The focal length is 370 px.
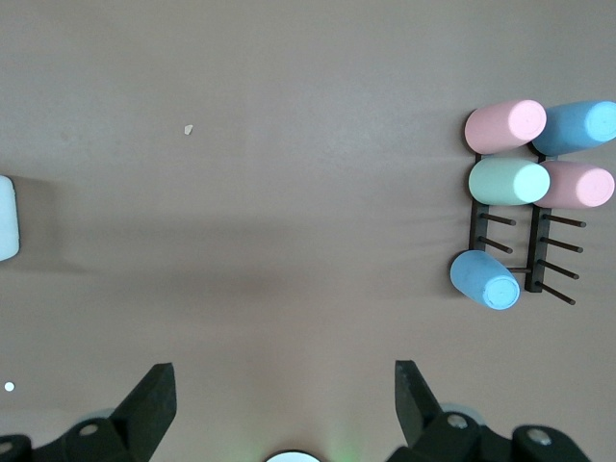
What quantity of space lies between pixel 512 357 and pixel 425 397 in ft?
2.258

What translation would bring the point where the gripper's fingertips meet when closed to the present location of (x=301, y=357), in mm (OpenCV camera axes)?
(-5, 171, 523)

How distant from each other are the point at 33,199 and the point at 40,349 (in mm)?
279

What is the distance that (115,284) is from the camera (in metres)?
0.659

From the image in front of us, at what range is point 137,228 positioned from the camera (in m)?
0.641

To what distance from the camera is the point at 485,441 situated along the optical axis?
100 millimetres

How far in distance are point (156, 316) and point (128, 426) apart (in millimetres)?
607

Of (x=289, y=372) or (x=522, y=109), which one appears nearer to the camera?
(x=522, y=109)

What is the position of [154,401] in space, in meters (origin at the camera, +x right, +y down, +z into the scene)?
(-0.054, 0.059, 0.129)

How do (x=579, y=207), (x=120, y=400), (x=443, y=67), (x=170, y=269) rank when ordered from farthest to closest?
(x=120, y=400) > (x=170, y=269) > (x=443, y=67) > (x=579, y=207)

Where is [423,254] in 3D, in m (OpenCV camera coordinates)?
(0.199, 0.039, 0.652)

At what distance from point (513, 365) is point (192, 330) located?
0.598 metres

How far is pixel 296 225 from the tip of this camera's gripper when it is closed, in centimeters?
48.3

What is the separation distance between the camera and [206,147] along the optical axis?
0.616m

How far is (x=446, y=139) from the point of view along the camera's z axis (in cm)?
61.5

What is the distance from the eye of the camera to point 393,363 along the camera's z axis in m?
0.689

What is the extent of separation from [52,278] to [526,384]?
0.891m

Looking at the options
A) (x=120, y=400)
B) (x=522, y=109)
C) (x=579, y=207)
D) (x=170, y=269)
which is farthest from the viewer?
(x=120, y=400)

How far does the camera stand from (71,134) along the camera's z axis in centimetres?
61.0

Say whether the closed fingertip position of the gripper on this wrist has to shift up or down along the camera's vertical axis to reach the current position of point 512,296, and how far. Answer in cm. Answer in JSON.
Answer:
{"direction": "down", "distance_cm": 3.3}

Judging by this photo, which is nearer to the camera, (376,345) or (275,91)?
(275,91)

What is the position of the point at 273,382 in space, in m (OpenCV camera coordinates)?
(-0.068, 0.281, 0.695)

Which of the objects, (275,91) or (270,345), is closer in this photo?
(275,91)

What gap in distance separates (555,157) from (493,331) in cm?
32.2

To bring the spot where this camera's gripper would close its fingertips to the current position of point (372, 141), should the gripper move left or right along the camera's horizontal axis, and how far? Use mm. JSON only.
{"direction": "right", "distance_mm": 114}

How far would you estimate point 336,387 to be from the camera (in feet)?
2.290

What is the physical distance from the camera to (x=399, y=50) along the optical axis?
0.590 m
